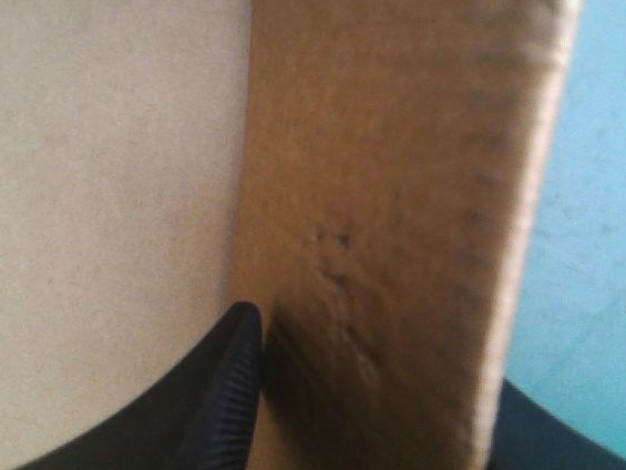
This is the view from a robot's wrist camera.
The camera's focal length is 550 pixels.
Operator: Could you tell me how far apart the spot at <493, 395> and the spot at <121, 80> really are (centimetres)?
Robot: 13.3 centimeters
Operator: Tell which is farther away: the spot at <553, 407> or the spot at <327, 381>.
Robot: the spot at <553, 407>
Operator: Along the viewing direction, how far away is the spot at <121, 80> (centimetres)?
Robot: 15.6 centimeters
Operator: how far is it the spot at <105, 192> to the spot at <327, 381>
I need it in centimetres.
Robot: 10.0 centimeters
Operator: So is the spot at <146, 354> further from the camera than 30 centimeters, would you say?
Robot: no
